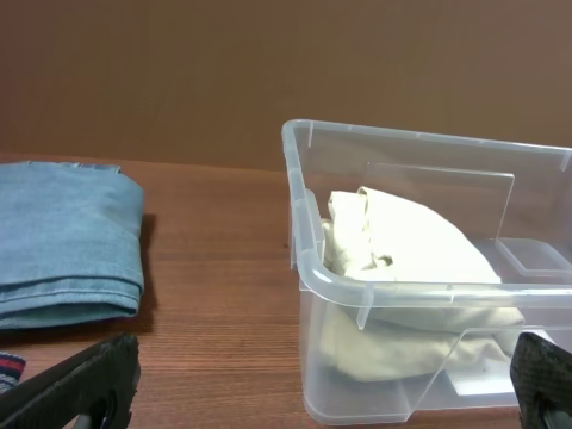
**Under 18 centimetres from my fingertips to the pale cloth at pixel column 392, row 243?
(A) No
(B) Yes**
(A)

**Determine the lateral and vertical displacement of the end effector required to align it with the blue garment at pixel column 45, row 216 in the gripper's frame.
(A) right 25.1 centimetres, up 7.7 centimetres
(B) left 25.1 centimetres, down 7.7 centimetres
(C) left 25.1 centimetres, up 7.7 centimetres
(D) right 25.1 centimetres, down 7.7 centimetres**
(B)

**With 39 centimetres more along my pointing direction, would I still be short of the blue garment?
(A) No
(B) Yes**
(A)

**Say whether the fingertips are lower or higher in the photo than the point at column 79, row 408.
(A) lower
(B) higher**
(B)

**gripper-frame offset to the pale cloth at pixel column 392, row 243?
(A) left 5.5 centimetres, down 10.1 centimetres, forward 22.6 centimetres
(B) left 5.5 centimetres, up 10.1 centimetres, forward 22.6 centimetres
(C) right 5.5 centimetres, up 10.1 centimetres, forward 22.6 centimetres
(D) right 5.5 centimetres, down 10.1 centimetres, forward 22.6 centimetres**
(D)

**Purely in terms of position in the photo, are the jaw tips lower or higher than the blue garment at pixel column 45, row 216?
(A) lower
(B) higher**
(A)

